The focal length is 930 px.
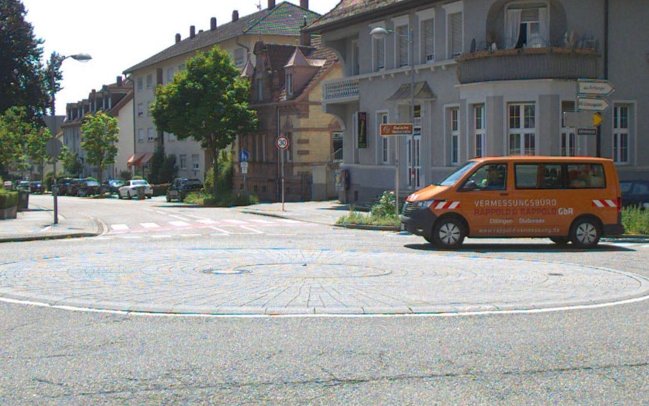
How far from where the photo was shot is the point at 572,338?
26.4 ft

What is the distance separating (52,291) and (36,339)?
3.03 m

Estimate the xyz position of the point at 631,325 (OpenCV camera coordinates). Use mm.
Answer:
(2978, 1128, 9015)

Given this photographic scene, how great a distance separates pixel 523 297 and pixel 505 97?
2279 centimetres

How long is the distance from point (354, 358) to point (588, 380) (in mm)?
1776

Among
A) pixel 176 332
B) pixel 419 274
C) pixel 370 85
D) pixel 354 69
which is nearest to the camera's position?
pixel 176 332

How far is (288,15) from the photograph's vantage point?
7715 cm

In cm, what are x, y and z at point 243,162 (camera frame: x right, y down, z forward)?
(-459, -218, 5262)

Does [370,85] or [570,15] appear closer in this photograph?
[570,15]

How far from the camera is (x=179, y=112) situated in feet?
179

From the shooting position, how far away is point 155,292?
10.9m

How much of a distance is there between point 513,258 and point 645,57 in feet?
67.2

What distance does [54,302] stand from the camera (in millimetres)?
10004

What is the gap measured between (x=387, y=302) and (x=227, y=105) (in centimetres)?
4578

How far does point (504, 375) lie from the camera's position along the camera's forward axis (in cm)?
672

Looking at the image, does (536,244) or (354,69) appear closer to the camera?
(536,244)

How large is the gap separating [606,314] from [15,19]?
51130 mm

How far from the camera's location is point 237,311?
30.4ft

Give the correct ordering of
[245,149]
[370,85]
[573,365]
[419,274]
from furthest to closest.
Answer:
[245,149] > [370,85] > [419,274] > [573,365]

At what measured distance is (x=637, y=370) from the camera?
702 centimetres

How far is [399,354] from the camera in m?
7.42

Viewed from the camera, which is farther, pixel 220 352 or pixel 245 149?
pixel 245 149

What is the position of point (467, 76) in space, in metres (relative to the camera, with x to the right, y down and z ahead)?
(5.27, -4.41, 33.86)
